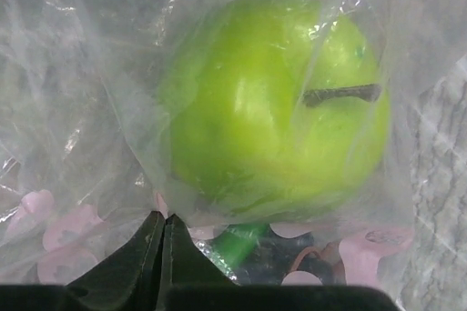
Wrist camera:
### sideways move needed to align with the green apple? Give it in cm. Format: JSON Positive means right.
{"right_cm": 3.7}

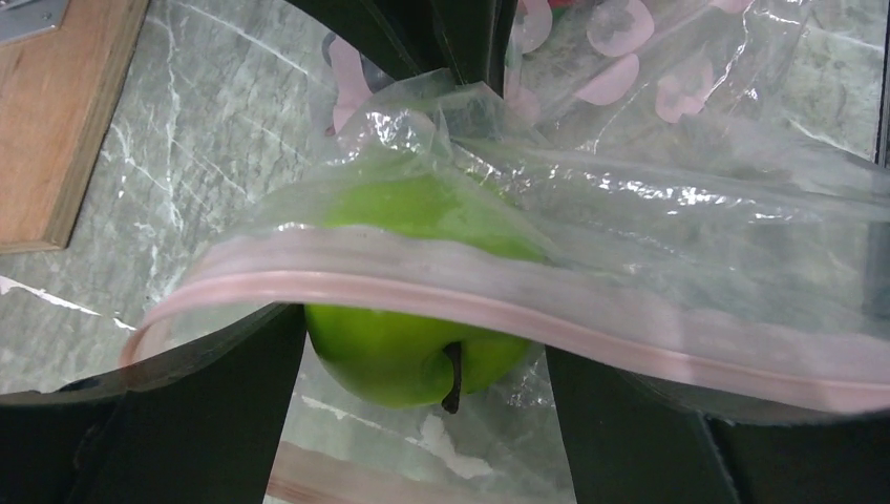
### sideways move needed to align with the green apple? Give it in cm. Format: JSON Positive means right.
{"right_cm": -0.4}

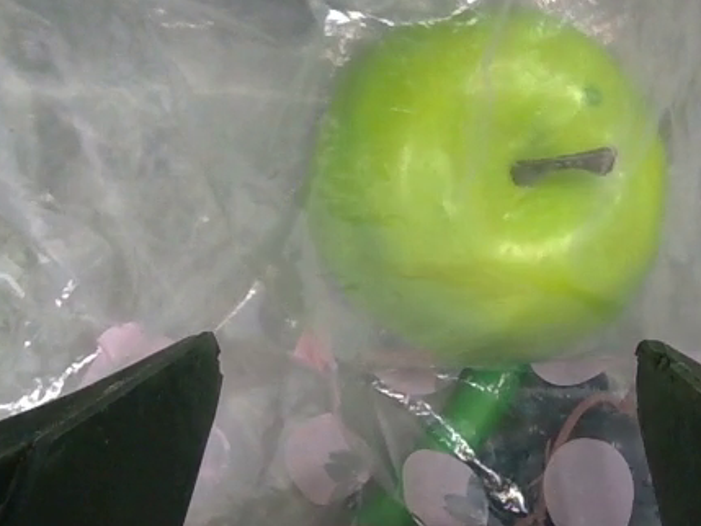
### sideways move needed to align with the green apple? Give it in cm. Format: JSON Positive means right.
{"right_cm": 1.3}

